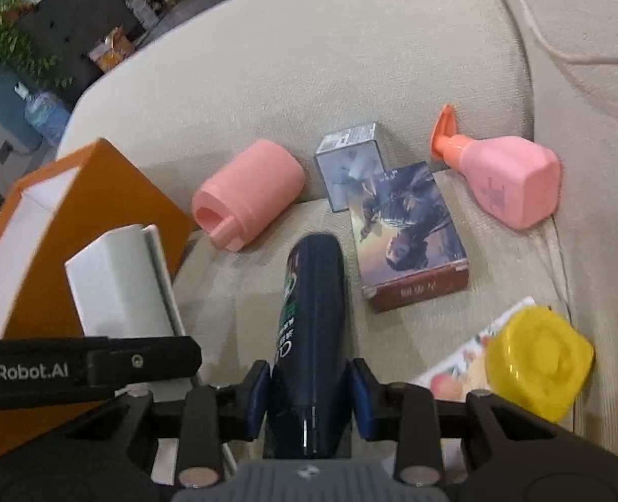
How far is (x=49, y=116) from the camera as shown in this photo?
2.124 m

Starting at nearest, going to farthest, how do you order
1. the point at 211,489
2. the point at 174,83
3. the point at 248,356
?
the point at 211,489 → the point at 248,356 → the point at 174,83

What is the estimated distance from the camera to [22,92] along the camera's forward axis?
6.424 feet

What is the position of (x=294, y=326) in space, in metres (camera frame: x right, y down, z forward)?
(-0.005, 0.027, 0.134)

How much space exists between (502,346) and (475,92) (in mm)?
182

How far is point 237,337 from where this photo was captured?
0.723 feet

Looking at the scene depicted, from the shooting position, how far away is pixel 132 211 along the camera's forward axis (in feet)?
0.849

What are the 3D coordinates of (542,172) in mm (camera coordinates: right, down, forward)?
(116, -42, 160)

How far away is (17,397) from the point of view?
0.265 feet

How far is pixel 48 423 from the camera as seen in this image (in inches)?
7.08

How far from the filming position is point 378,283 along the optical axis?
0.584ft

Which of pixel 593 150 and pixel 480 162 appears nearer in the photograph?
pixel 593 150

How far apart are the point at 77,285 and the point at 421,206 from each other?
0.585 ft

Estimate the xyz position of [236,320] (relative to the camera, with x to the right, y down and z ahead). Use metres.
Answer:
(-0.045, 0.043, 0.228)

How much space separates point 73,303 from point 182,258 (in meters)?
0.102

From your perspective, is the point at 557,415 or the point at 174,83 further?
the point at 174,83

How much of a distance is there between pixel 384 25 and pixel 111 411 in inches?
11.42

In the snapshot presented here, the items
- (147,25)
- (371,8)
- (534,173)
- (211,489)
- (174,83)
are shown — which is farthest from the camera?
(147,25)

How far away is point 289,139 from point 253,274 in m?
0.109

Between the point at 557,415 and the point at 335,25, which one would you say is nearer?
the point at 557,415

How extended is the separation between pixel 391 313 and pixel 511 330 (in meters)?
0.071

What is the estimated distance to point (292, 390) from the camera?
115 millimetres

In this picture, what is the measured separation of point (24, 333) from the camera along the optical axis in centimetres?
17.6
